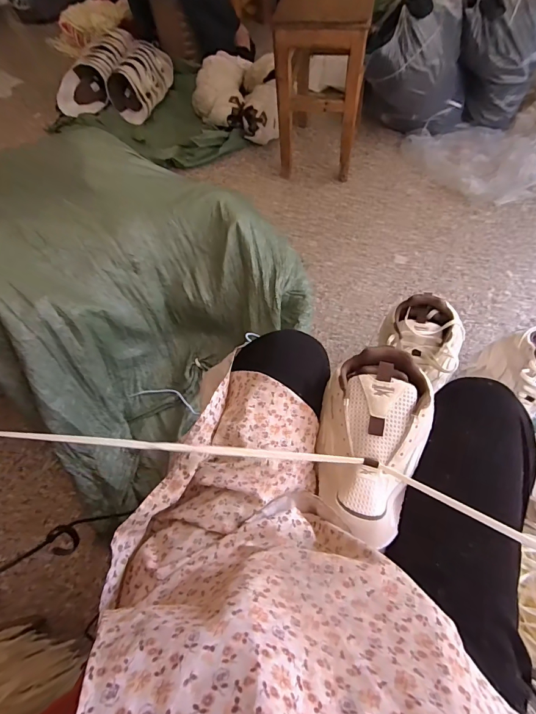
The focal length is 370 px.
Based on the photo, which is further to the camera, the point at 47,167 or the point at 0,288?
the point at 47,167

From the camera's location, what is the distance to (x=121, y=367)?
0.85 metres

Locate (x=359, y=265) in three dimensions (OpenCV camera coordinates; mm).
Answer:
(257, -257, 1032)

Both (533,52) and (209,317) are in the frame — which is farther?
(533,52)

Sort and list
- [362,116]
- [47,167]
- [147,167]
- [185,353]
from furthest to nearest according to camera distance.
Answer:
[362,116], [185,353], [147,167], [47,167]

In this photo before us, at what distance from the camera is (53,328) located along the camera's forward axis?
681 millimetres

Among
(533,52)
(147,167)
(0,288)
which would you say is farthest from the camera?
(533,52)

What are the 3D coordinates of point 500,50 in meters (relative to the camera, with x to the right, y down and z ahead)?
(0.677, -0.892, 1.066)

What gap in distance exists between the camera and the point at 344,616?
26.1 cm

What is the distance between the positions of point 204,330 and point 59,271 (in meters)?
0.33

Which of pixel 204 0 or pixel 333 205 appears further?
pixel 204 0

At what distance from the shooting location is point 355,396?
402mm

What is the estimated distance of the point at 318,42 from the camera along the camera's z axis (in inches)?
35.17

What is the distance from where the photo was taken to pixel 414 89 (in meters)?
1.08

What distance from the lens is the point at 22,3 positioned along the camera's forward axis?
1.91m

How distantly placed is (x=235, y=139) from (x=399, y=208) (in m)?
0.61

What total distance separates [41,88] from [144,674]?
6.714 feet

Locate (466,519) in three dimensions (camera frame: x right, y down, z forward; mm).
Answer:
(194, 159, 360)

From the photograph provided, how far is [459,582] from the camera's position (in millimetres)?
341

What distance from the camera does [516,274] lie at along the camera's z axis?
99.1 cm

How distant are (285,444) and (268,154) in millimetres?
1249

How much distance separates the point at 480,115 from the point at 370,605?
150.8cm

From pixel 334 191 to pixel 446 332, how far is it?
745mm
